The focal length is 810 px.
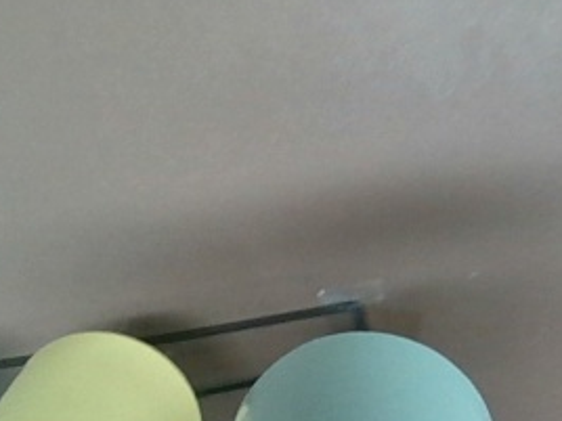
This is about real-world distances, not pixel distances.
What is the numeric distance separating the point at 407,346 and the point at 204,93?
0.211 meters

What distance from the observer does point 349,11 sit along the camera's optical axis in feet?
1.201

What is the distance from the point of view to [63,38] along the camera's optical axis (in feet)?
1.284

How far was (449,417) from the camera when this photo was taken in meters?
0.176

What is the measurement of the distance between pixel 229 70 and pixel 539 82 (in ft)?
0.452

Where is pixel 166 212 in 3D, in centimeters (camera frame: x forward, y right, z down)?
(39.5, -5.2, 0.2)

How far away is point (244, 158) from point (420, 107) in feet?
0.274

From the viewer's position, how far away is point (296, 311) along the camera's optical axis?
1.275 feet

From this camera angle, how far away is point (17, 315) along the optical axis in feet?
1.365

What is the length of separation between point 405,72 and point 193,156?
10.4 centimetres

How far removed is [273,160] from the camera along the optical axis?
0.382 meters

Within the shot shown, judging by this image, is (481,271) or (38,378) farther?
(481,271)

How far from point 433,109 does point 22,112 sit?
187mm

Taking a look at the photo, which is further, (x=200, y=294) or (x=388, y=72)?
(x=200, y=294)

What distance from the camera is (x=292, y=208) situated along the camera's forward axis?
383 mm

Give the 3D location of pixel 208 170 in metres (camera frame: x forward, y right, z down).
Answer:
(0.388, -0.032, -0.017)

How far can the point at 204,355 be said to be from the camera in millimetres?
402

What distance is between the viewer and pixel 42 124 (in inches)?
15.72

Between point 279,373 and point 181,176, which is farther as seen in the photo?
point 181,176

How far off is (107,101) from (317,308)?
0.439 feet

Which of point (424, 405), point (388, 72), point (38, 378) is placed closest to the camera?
point (424, 405)

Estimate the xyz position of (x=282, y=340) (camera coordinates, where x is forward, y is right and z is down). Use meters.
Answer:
(0.393, 0.001, 0.063)

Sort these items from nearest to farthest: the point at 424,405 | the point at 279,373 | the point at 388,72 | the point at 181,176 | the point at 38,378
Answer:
1. the point at 424,405
2. the point at 279,373
3. the point at 38,378
4. the point at 388,72
5. the point at 181,176
